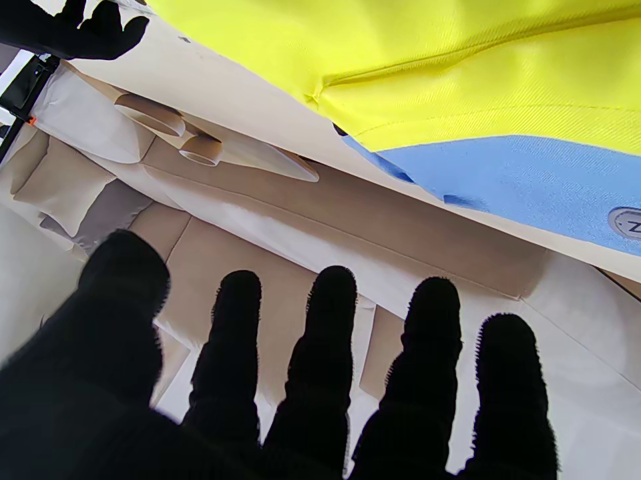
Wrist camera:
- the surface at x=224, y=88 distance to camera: 49 centimeters.
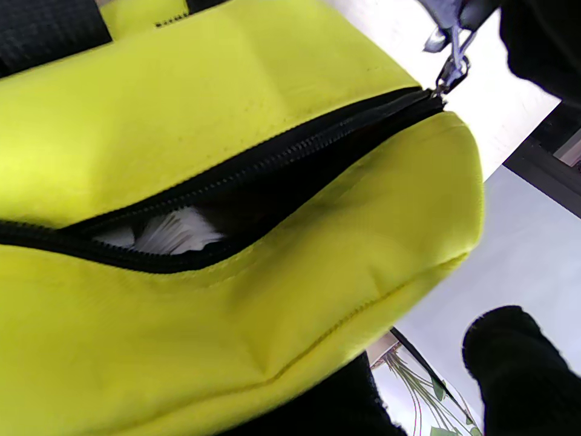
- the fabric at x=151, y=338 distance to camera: 6 centimeters.
